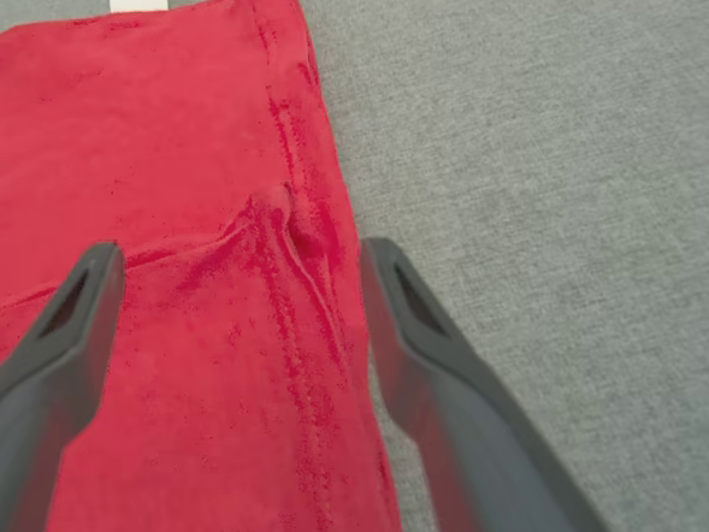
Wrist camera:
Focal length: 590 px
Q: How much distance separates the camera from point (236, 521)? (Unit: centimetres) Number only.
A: 14.3
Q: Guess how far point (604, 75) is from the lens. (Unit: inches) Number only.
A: 8.2
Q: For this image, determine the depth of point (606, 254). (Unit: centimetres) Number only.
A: 17.2
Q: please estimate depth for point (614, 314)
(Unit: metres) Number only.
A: 0.164
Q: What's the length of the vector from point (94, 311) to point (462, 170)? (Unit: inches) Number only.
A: 5.2
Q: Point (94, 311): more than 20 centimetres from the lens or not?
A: No.
